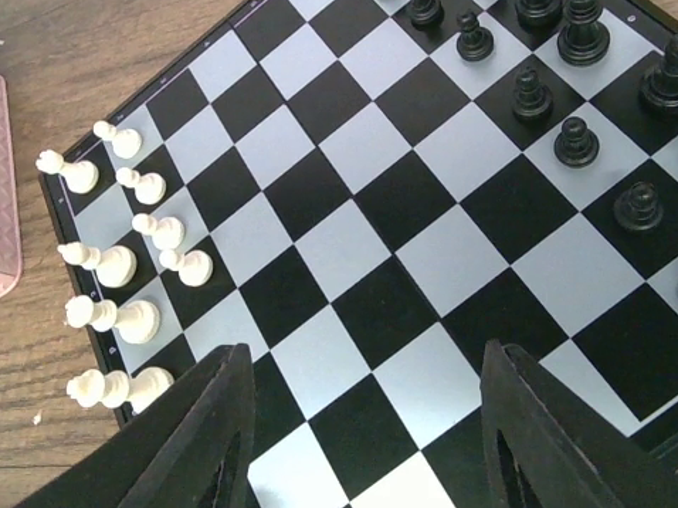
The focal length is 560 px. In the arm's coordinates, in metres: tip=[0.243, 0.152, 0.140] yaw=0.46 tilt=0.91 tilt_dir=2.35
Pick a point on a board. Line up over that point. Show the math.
Board: at (386, 226)
Spot straight below the gripper: (485, 400)
Offset right in the image ≈ -0.034 m
Offset up in the image ≈ 0.066 m
Image right, in the arm's axes = (cos(yaw), sin(yaw)) = (cos(0.46), sin(0.46)) = (0.896, 0.444)
Image up, in the arm's axes = (-sin(yaw), cos(yaw)) = (-0.444, 0.896)
Move = offset right * image right + offset up * image up = -0.034 * (0.896, 0.444) + 0.066 * (-0.444, 0.896) = (-0.060, 0.044) m
Target = tip + move = (0.243, 0.152) + (-0.060, 0.044) = (0.183, 0.196) m
Distance to move = sqrt((-0.060)^2 + 0.044^2) = 0.074 m
Already lined up (within 0.02 m)? 0.074 >= 0.02, so no
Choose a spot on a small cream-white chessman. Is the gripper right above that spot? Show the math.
Small cream-white chessman: at (138, 318)
Spot straight below the gripper: (485, 400)
Offset right in the image ≈ -0.144 m
Offset up in the image ≈ 0.033 m
Image right, in the arm's axes = (cos(yaw), sin(yaw)) = (cos(0.46), sin(0.46)) = (0.896, 0.444)
Image up, in the arm's axes = (-sin(yaw), cos(yaw)) = (-0.444, 0.896)
Move = offset right * image right + offset up * image up = -0.144 * (0.896, 0.444) + 0.033 * (-0.444, 0.896) = (-0.144, -0.034) m
Target = tip + move = (0.243, 0.152) + (-0.144, -0.034) = (0.099, 0.118) m
Distance to move = sqrt((-0.144)^2 + (-0.034)^2) = 0.148 m
Lined up (within 0.02 m)? 0.148 >= 0.02, so no
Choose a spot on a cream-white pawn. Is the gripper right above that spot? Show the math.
Cream-white pawn: at (81, 173)
Spot straight below the gripper: (485, 400)
Offset right in the image ≈ -0.198 m
Offset up in the image ≈ 0.110 m
Image right, in the arm's axes = (cos(yaw), sin(yaw)) = (cos(0.46), sin(0.46)) = (0.896, 0.444)
Image up, in the arm's axes = (-sin(yaw), cos(yaw)) = (-0.444, 0.896)
Move = offset right * image right + offset up * image up = -0.198 * (0.896, 0.444) + 0.110 * (-0.444, 0.896) = (-0.226, 0.011) m
Target = tip + move = (0.243, 0.152) + (-0.226, 0.011) = (0.017, 0.163) m
Distance to move = sqrt((-0.226)^2 + 0.011^2) = 0.226 m
Lined up (within 0.02 m)? 0.226 >= 0.02, so no
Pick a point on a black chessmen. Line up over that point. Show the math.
Black chessmen: at (585, 34)
Spot straight below the gripper: (485, 400)
Offset right in the image ≈ 0.051 m
Offset up in the image ≈ 0.126 m
Image right, in the arm's axes = (cos(yaw), sin(yaw)) = (cos(0.46), sin(0.46)) = (0.896, 0.444)
Image up, in the arm's axes = (-sin(yaw), cos(yaw)) = (-0.444, 0.896)
Move = offset right * image right + offset up * image up = 0.051 * (0.896, 0.444) + 0.126 * (-0.444, 0.896) = (-0.010, 0.136) m
Target = tip + move = (0.243, 0.152) + (-0.010, 0.136) = (0.233, 0.288) m
Distance to move = sqrt((-0.010)^2 + 0.136^2) = 0.136 m
Already lined up (within 0.02 m)? 0.136 >= 0.02, so no
